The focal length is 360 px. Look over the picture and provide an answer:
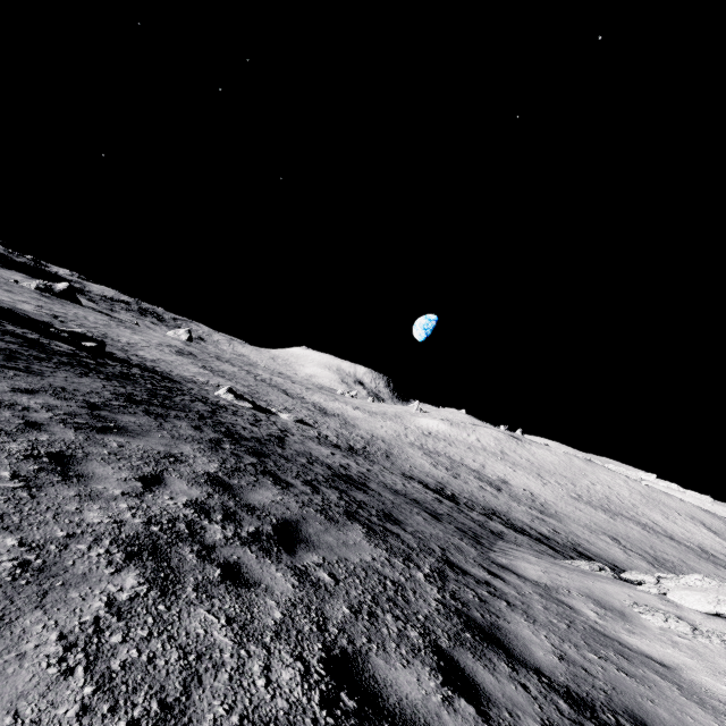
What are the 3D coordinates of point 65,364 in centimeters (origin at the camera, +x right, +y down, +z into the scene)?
(-986, 6, 1202)

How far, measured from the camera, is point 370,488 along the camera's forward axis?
1220 centimetres

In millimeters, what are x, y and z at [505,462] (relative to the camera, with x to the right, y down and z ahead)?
(23862, 16637, 60844)

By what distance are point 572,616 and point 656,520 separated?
6139 centimetres

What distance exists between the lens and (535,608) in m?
5.30

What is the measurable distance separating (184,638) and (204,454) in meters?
5.54

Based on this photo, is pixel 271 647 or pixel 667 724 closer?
pixel 271 647

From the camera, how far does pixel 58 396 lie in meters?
7.37

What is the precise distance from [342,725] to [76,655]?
146cm

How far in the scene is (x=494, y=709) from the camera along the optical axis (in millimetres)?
2674

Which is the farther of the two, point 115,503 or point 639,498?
point 639,498

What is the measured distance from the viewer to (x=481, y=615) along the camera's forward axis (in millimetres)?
4293

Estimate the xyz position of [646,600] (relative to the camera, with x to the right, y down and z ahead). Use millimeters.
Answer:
(5205, 4371, 6676)

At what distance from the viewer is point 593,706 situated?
10.6 feet

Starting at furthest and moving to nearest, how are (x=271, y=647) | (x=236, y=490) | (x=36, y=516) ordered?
1. (x=236, y=490)
2. (x=36, y=516)
3. (x=271, y=647)

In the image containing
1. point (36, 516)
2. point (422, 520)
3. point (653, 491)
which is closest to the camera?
point (36, 516)

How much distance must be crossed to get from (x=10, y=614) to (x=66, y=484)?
2085mm

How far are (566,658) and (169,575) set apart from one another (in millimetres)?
4179

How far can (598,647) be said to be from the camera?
4.61m

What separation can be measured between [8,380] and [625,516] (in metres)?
61.0

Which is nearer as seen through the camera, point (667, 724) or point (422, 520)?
point (667, 724)

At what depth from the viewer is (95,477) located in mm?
4203

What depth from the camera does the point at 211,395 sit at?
1164 inches
